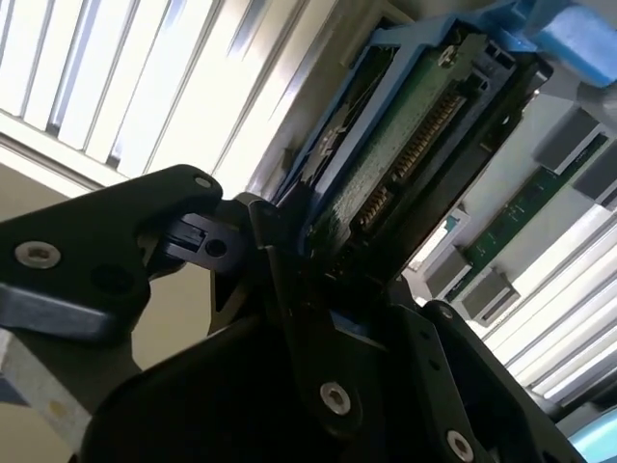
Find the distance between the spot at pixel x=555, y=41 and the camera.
about 80 mm

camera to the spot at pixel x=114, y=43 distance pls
about 218 mm

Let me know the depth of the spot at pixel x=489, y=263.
about 255 mm

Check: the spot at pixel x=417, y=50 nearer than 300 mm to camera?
yes

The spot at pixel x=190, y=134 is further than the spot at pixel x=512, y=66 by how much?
about 149 mm

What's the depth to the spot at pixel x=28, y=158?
about 255 mm

